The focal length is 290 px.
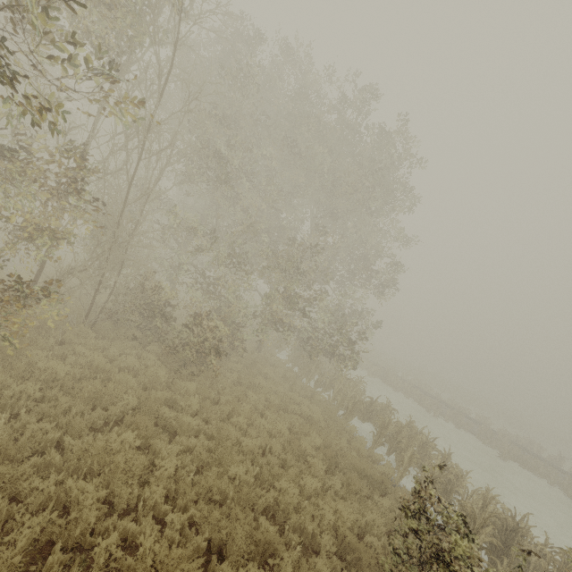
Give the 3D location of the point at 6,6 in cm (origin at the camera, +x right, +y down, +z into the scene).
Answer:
(-299, -299, 306)

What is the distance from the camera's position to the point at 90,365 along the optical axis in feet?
28.8

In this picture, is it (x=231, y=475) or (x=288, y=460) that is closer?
(x=231, y=475)

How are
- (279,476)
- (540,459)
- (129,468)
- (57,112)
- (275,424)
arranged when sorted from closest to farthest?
1. (57,112)
2. (129,468)
3. (279,476)
4. (275,424)
5. (540,459)

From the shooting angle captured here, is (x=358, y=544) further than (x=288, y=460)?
No

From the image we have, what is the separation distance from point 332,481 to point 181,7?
12.4m

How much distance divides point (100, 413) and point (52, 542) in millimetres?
2860

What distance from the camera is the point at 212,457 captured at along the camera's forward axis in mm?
7551

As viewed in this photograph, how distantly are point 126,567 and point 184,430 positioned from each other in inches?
134

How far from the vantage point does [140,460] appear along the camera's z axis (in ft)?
18.9

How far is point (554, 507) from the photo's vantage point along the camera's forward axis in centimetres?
1889

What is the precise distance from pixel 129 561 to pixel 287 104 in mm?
15984

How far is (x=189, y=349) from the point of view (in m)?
10.3

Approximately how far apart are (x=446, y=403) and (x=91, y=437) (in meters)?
35.0

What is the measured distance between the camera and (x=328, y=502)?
7.27 meters

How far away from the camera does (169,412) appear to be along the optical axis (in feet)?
25.3

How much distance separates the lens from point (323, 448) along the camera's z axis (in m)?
10.5

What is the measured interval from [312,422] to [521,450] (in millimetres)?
24378

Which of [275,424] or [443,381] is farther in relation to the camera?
[443,381]

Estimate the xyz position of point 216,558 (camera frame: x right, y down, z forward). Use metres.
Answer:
(-1.24, 4.88, 5.13)

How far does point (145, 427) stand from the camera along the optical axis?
22.3ft

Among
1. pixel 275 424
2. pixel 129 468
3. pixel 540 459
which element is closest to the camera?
pixel 129 468

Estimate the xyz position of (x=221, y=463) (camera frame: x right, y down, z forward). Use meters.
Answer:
(-1.62, 4.45, 7.17)
